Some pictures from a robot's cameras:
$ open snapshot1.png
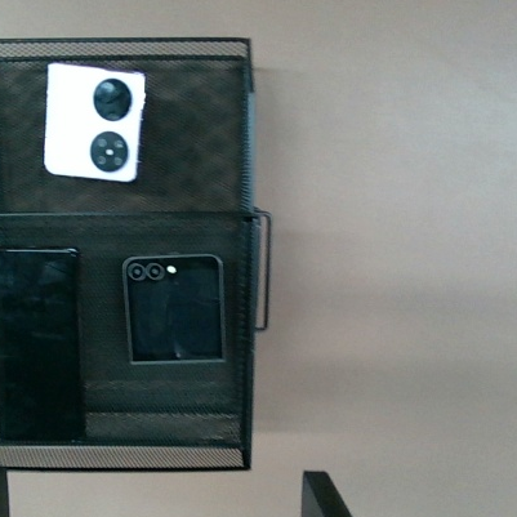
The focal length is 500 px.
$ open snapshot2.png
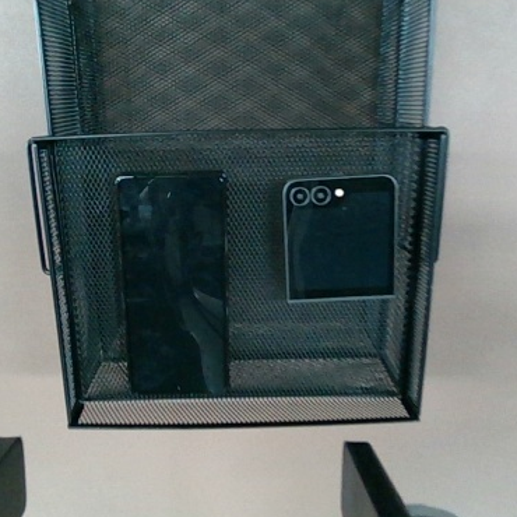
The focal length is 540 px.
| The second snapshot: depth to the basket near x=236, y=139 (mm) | 341 |
